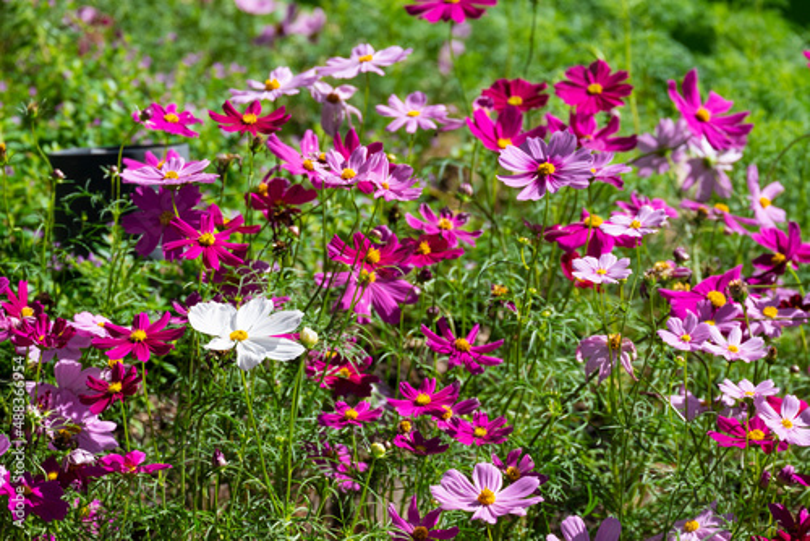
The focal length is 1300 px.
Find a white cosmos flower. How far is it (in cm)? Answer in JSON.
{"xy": [248, 331], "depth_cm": 79.2}
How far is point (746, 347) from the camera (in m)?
0.889
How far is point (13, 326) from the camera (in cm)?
84.6
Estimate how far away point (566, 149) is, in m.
0.912
